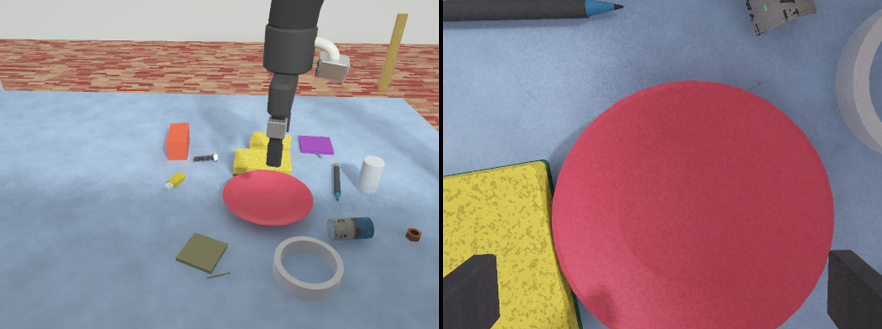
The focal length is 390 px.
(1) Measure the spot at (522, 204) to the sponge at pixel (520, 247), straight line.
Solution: It's about 0.024 meters.
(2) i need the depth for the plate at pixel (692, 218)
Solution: Depth: 0.239 meters.
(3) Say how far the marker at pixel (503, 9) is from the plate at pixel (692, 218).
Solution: They're about 0.160 meters apart.
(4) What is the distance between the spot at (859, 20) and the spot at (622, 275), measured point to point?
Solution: ~0.204 meters
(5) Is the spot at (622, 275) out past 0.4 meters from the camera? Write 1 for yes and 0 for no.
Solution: 0
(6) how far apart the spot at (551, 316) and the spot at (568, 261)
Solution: Roughly 0.032 meters.
